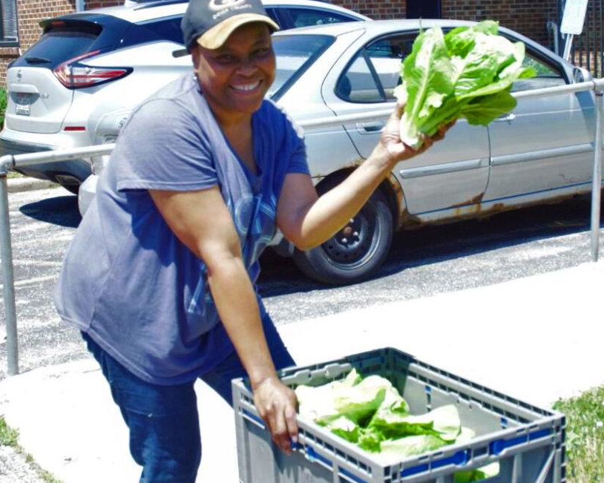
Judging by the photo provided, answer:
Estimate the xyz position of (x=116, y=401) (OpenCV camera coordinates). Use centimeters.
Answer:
(-51, 44, 333)

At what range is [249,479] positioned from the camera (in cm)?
316

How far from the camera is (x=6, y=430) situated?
524 centimetres

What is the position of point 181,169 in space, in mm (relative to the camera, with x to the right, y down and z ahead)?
(-293, -175, 2946)

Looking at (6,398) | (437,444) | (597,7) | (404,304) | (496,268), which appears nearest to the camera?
(437,444)

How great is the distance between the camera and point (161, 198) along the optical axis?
117 inches

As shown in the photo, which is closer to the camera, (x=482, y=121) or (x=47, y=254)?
(x=482, y=121)

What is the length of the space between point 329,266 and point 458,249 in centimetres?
147

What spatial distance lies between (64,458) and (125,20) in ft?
21.2

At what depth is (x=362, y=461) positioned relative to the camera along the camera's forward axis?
263 cm

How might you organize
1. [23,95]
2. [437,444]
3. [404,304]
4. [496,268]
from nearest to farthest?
[437,444] → [404,304] → [496,268] → [23,95]

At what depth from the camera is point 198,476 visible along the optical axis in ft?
14.8

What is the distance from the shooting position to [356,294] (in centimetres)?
754

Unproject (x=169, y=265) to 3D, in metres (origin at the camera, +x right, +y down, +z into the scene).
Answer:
(-0.34, 0.06, 3.11)

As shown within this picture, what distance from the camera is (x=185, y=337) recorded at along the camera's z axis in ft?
10.3

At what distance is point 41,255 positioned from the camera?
9.27 meters

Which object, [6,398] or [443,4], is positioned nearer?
[6,398]

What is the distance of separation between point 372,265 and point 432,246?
1210mm

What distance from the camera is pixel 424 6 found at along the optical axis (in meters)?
19.0

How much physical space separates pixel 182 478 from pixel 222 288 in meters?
0.67

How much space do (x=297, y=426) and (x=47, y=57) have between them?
842cm

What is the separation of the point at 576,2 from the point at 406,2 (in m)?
4.90

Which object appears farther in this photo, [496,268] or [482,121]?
[496,268]
